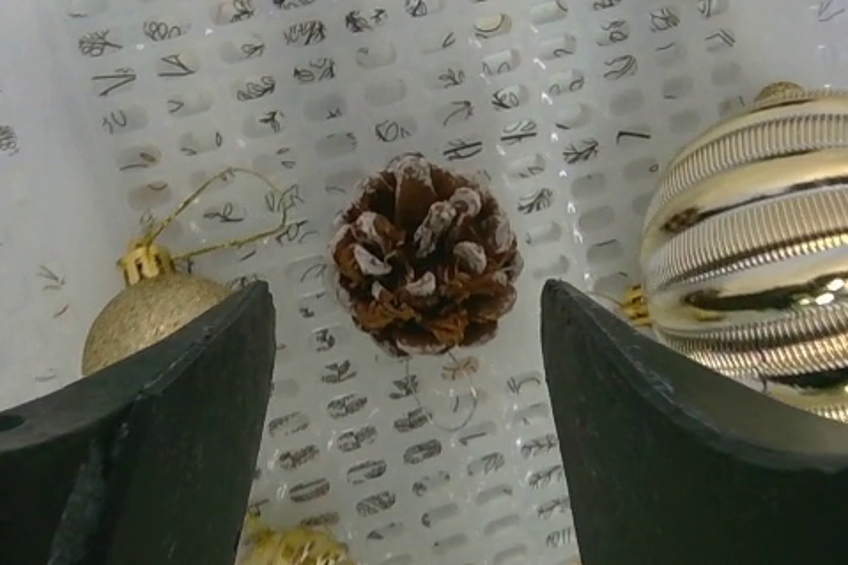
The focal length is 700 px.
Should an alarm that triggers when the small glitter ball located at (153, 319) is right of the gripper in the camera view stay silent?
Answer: yes
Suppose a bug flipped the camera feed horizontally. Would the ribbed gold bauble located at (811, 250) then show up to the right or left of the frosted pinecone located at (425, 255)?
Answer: left
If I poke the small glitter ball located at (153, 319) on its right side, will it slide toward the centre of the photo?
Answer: no
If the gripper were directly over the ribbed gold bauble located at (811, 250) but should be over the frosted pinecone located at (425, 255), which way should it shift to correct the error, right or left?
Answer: left
